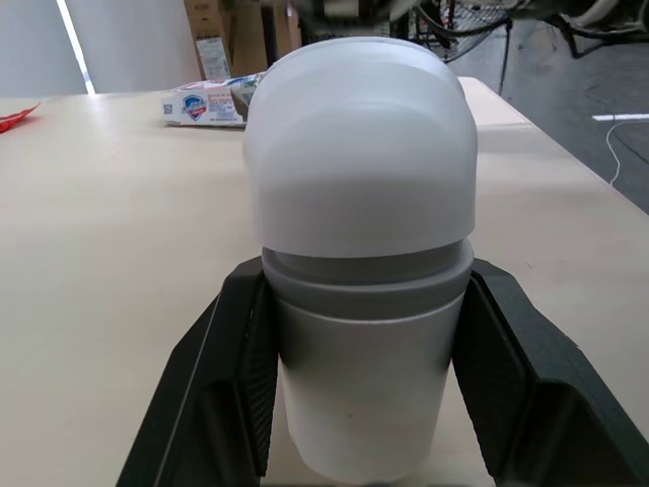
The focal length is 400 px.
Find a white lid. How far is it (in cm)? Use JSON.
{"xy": [361, 144], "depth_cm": 6.2}
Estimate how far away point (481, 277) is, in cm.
7.6
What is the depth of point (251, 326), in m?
0.067
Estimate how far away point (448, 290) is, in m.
0.069
